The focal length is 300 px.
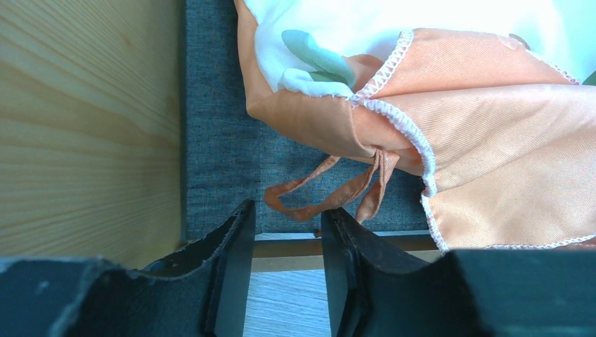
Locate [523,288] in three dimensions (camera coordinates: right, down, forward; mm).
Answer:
(24, 13, 32)

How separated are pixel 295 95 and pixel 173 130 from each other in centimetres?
12.5

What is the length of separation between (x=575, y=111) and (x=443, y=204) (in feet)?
0.182

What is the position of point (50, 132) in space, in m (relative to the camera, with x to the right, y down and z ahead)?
(-0.064, -0.010, 0.078)

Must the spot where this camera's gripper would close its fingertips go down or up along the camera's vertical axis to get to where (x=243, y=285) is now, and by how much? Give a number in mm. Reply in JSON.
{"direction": "down", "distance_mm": 27}

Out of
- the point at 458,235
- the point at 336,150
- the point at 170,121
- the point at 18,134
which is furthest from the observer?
the point at 170,121

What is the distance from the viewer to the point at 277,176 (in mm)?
211

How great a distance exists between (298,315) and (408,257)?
241 millimetres

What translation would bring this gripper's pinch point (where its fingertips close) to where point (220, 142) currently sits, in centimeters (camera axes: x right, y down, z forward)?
(-4.8, -3.6, 5.2)

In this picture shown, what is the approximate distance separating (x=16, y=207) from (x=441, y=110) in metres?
0.104

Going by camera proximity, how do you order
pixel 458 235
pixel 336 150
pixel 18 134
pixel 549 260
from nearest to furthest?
pixel 549 260 → pixel 18 134 → pixel 336 150 → pixel 458 235

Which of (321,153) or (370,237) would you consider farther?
(321,153)

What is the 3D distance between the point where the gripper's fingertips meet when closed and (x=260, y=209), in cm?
6.4

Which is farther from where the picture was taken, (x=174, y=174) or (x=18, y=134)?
(x=174, y=174)

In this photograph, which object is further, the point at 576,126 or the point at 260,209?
the point at 260,209

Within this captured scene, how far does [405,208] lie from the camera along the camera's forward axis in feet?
0.746

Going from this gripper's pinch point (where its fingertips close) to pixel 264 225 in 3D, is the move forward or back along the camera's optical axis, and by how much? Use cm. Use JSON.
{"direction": "forward", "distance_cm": 6.2}

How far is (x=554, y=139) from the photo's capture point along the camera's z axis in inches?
3.79

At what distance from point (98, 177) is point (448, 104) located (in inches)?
4.35

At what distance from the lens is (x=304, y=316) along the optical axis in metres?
0.289

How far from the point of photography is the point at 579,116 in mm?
92

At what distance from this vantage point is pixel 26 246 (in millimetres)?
70

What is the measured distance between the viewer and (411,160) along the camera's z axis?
93 mm

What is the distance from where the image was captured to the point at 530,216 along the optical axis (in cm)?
12.3

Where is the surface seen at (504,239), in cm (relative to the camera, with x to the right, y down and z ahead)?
(8.8, 3.0, 12.8)

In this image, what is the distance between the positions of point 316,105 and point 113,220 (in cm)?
8.6

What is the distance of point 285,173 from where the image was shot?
0.212m
